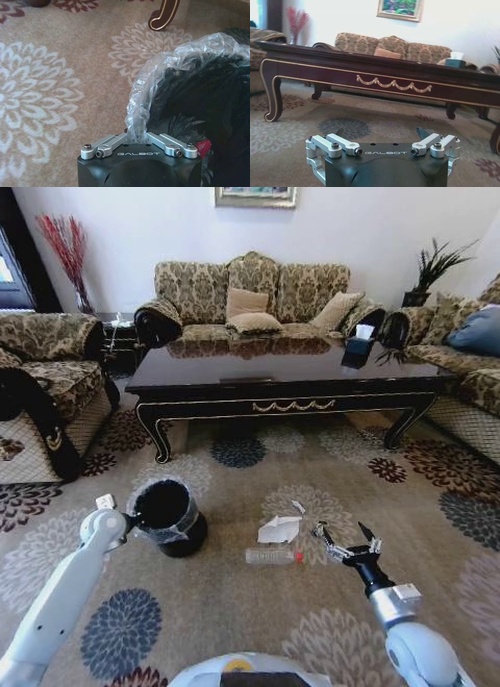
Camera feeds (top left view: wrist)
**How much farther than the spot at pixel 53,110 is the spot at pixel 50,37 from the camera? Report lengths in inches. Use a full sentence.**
The front-to-back separation from the spot at pixel 53,110 back to the spot at pixel 50,37 is 5.6 inches.

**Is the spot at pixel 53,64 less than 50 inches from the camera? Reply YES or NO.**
YES

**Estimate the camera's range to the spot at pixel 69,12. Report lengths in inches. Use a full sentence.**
The camera is separated from the spot at pixel 69,12 by 26.6 inches.

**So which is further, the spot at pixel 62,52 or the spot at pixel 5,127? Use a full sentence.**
As for the spot at pixel 62,52 and the spot at pixel 5,127, the farther away is the spot at pixel 62,52.

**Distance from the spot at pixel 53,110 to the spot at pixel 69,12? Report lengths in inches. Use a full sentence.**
From the spot at pixel 69,12 to the spot at pixel 53,110 it is 18.7 inches.

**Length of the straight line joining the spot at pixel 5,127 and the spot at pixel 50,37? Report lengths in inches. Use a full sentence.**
The distance from the spot at pixel 5,127 to the spot at pixel 50,37 is 14.2 inches.

